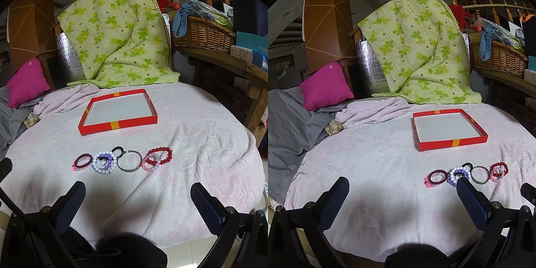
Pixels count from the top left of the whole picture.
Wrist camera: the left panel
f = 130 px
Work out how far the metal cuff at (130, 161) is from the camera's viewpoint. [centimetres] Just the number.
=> 31.0
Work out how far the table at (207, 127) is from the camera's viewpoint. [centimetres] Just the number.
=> 37.9
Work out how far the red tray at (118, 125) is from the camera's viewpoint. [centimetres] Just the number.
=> 40.2
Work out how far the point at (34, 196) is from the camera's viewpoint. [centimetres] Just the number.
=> 25.5
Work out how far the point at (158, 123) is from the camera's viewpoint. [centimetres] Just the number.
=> 41.9
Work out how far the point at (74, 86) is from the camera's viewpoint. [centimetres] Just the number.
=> 79.5
